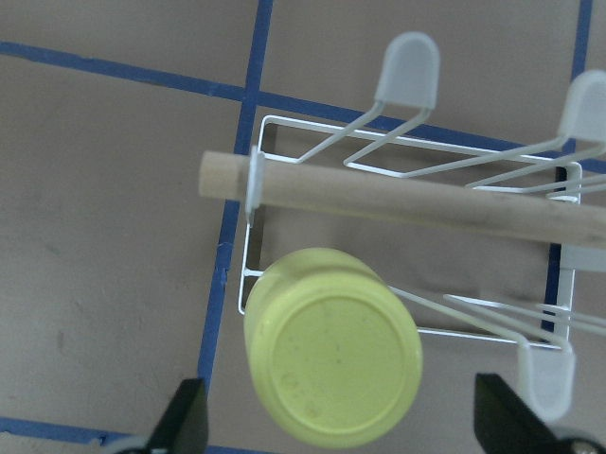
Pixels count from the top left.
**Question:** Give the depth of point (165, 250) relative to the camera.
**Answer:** Maybe 290 millimeters.

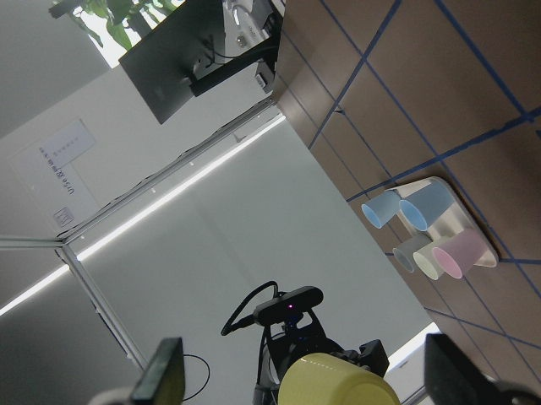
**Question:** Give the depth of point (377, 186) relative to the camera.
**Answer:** Maybe 1102 millimeters.

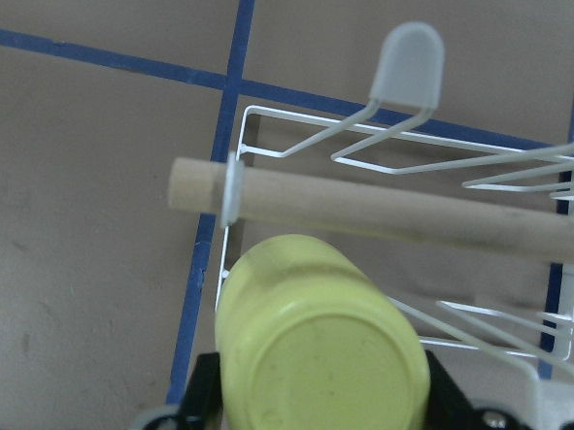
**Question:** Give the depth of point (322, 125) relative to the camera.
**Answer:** Maybe 290 millimeters.

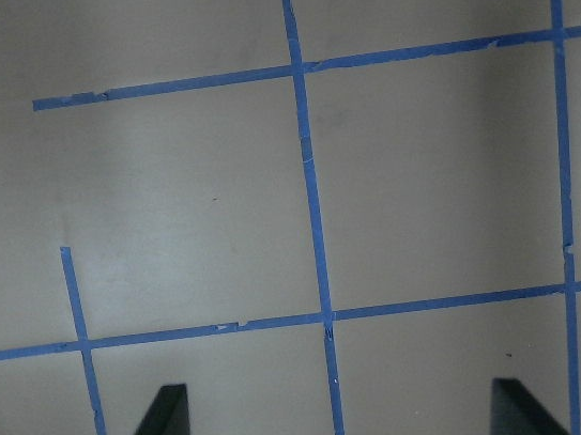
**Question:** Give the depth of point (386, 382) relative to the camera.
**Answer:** Maybe 504 millimeters.

